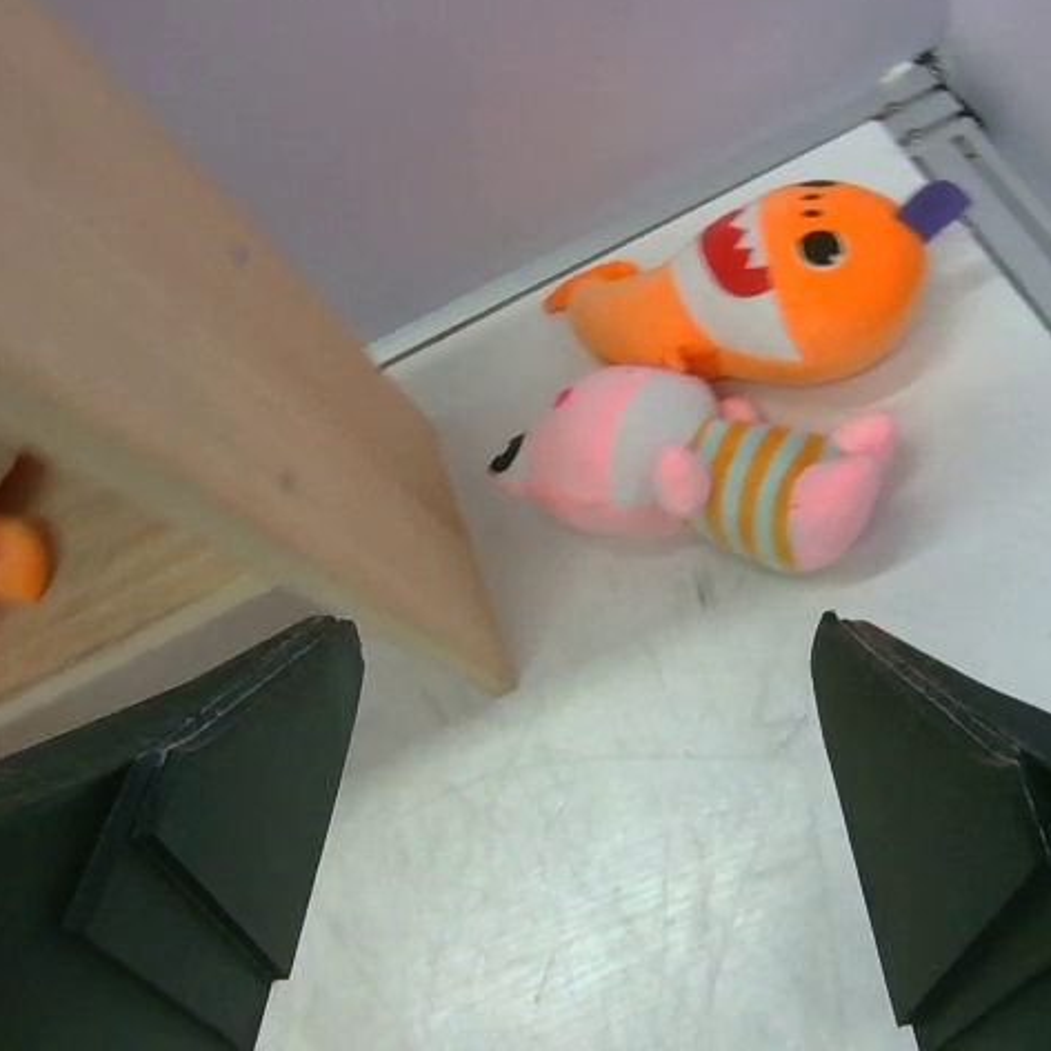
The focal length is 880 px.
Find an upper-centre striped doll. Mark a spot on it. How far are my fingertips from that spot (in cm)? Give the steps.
Where the fingertips would meet: pixel (569, 625), depth ≈ 14.9 cm
Upper-centre striped doll: pixel (638, 452), depth ≈ 43.0 cm
Forward = object depth - fingertip depth = 43.0 - 14.9 = 28.1 cm
Right of the fingertips ≈ 2.9 cm
Down from the fingertips ≈ -4.9 cm
Straight-line distance = √(forward² + right² + down²) = √(28.1² + 2.9² + (-4.9)²) = 28.7 cm
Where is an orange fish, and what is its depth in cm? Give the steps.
Pixel: (796, 289)
Edges: (756, 201), (756, 378)
Apparent size = 378 - 201 = 177 px
Physical size ≈ 9.1 cm
Distance = focal length × physical size / apparent size = 880 × 9.1 / 177 = 45.2 cm
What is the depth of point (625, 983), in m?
0.41
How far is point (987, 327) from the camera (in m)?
0.49
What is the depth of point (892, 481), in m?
0.47
